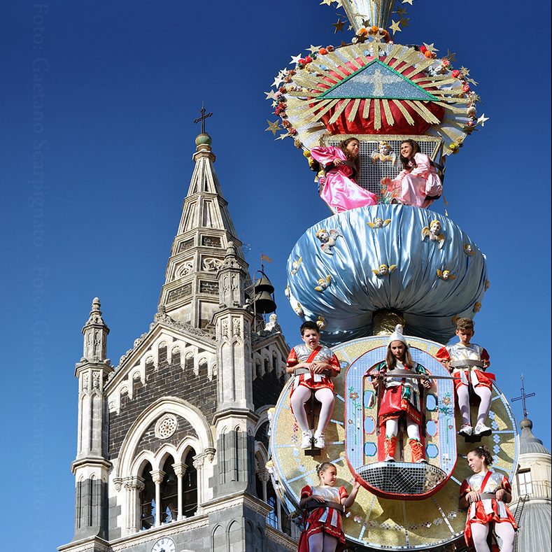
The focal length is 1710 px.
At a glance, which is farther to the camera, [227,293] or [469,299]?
[227,293]

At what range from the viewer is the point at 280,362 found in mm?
49781

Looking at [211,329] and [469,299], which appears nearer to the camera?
[469,299]

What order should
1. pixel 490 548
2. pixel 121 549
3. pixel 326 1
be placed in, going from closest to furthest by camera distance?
pixel 490 548 < pixel 326 1 < pixel 121 549

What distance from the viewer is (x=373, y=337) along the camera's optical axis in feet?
66.7

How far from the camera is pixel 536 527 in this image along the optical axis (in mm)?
51125

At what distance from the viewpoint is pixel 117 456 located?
49.2m

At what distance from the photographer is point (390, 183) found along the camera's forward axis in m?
21.6

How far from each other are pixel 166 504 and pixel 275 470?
1150 inches

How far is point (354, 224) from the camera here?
20594mm

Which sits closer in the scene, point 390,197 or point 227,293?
point 390,197

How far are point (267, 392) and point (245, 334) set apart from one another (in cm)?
174

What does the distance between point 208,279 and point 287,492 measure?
109ft

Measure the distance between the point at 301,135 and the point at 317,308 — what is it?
2697 mm

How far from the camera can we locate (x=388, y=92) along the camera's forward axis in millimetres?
22141

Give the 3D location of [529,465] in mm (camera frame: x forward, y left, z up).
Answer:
(54125, -7996, -5986)

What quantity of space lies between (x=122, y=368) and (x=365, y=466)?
3240 cm

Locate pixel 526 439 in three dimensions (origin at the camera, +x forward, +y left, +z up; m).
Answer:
(54.75, -8.00, -5.21)

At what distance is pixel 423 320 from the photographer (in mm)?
20922

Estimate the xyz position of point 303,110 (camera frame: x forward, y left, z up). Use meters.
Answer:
(22.39, -0.37, 2.16)

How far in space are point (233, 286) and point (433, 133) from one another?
2703 cm

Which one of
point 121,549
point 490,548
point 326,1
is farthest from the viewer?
point 121,549

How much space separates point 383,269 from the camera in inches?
793
